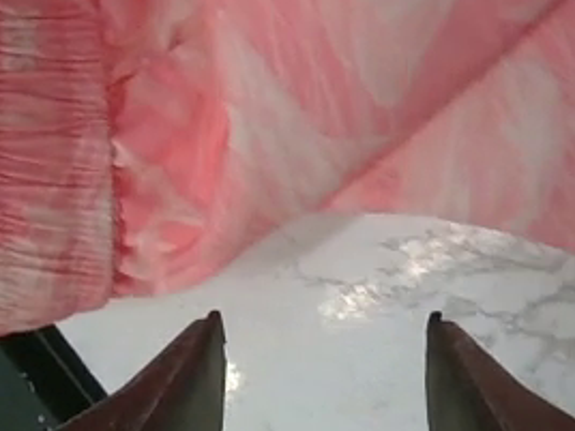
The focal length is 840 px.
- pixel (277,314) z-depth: 28.3 centimetres
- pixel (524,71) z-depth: 18.9 centimetres
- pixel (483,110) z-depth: 19.4 centimetres
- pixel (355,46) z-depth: 19.4 centimetres
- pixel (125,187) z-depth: 23.7 centimetres
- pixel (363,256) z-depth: 26.4 centimetres
